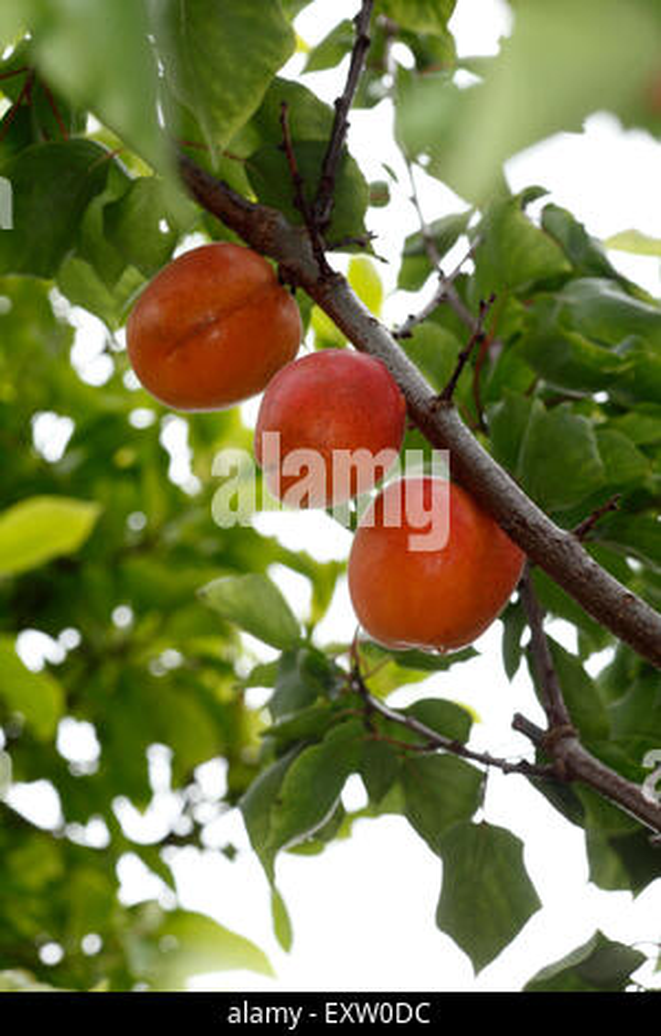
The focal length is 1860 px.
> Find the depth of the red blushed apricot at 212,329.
About 513 mm
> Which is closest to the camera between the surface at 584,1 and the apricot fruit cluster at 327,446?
The surface at 584,1
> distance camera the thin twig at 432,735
About 568 mm
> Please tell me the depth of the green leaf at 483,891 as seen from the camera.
About 543 mm
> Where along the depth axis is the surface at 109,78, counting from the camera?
About 264 mm
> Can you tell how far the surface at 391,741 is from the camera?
About 571 mm
